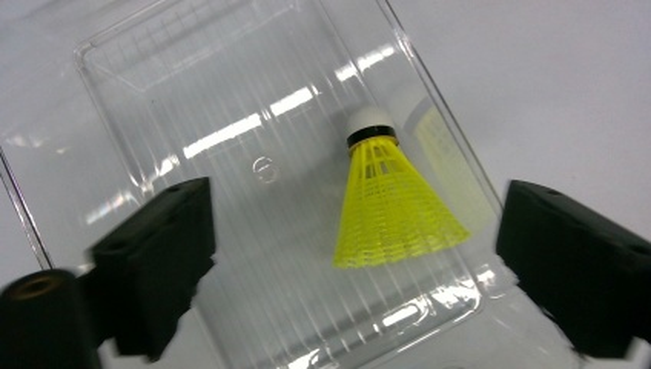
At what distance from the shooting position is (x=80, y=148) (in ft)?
0.677

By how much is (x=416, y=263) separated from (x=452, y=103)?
0.310 feet

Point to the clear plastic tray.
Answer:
(154, 93)

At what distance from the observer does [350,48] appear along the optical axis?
0.650 ft

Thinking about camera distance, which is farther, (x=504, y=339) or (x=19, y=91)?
(x=19, y=91)

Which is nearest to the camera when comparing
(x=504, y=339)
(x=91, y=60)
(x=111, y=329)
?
(x=111, y=329)

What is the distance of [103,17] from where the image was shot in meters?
0.209

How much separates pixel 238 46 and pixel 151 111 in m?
0.067

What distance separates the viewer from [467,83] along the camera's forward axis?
0.635 feet

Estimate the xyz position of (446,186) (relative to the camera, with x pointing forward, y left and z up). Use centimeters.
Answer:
(19.2, -6.9, -0.1)

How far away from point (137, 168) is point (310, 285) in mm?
127

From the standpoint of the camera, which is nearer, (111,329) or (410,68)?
(111,329)

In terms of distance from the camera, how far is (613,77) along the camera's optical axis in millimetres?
189

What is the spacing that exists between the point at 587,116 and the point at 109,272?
0.236 meters

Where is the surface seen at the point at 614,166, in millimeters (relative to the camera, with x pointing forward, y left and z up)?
(187, -164, 10)

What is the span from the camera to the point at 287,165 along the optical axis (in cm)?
19.8

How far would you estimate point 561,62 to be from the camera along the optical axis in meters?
0.191

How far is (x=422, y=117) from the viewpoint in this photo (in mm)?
194

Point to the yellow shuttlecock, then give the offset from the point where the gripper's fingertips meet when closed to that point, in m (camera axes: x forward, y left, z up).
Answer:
(392, 202), offset (0.041, -0.021, -0.001)
